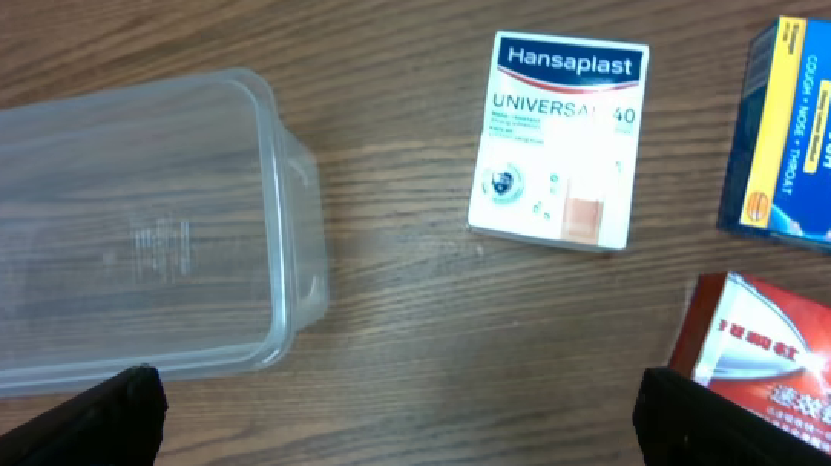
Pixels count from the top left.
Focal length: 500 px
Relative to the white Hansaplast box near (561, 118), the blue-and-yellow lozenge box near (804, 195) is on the right in the image.
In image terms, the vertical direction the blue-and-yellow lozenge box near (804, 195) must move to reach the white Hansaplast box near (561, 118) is up.
